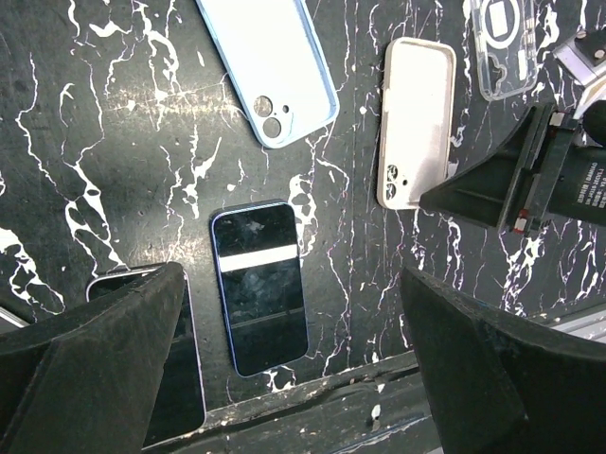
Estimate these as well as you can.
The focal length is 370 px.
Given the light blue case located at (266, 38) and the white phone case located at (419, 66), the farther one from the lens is the white phone case.
